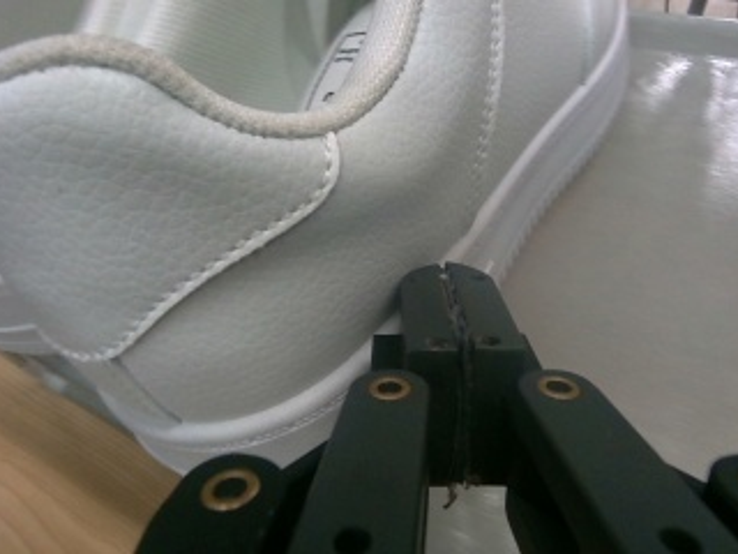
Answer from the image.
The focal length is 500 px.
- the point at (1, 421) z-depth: 38.5 cm
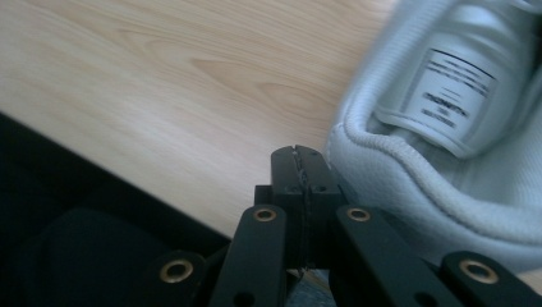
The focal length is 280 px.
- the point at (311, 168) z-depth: 9.8 cm
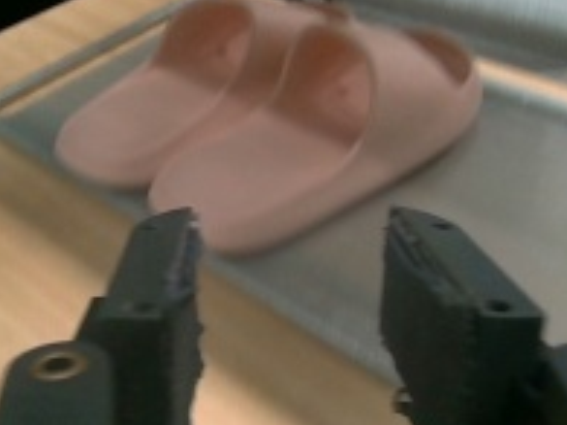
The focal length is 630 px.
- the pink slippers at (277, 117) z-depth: 40.8 cm
